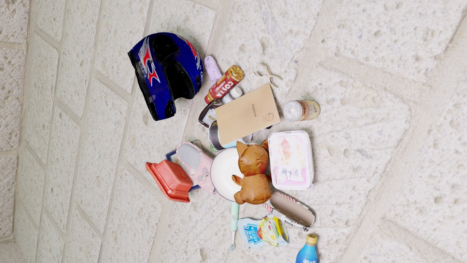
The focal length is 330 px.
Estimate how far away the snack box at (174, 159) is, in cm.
133.0
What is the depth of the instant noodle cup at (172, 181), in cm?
125.8
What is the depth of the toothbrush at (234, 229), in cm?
120.1
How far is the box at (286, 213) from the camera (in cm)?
101.9
